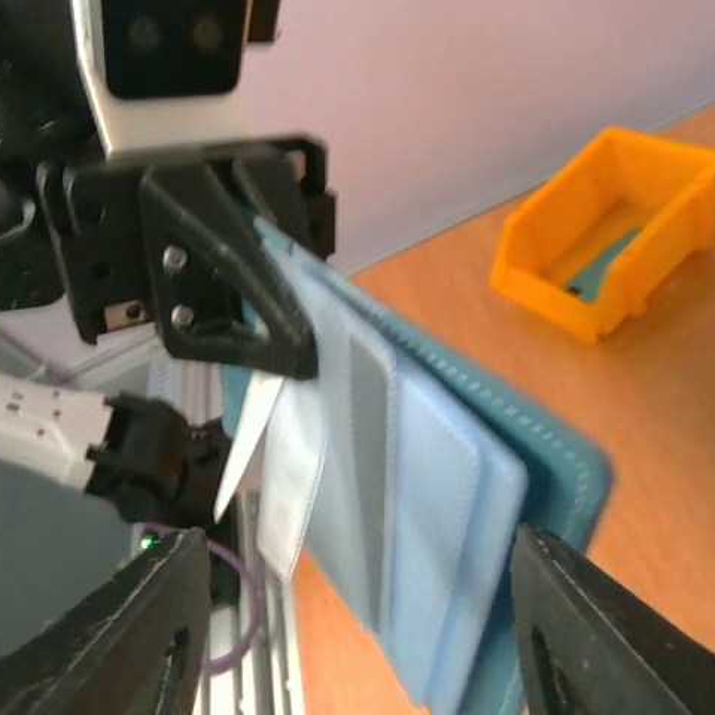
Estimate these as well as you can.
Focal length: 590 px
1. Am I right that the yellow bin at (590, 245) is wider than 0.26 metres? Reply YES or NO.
NO.
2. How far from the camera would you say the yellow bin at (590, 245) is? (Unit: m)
0.565
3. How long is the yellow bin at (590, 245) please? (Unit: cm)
19.1
